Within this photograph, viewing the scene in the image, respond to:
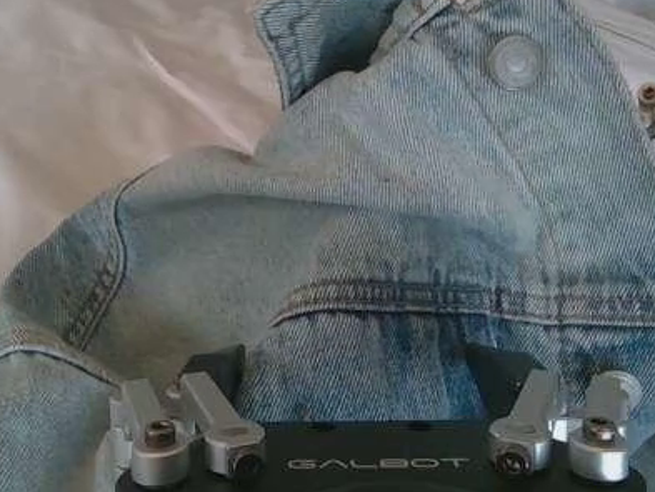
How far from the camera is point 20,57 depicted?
23.62 inches

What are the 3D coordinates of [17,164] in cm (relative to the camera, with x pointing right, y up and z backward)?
(-22.1, 5.9, -46.3)

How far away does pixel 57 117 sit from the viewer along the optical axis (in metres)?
0.526

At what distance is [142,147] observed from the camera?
0.526m

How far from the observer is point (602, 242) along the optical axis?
0.742 feet

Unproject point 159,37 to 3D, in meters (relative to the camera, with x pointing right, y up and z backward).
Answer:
(-0.188, 0.233, -0.719)

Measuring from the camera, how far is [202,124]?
1.907 feet

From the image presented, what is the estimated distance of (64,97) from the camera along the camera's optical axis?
557 millimetres

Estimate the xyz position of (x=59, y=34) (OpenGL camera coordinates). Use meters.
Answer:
(-0.272, 0.215, -0.652)

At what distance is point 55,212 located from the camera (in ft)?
1.421

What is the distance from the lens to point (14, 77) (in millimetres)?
565

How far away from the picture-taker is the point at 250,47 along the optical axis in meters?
0.759
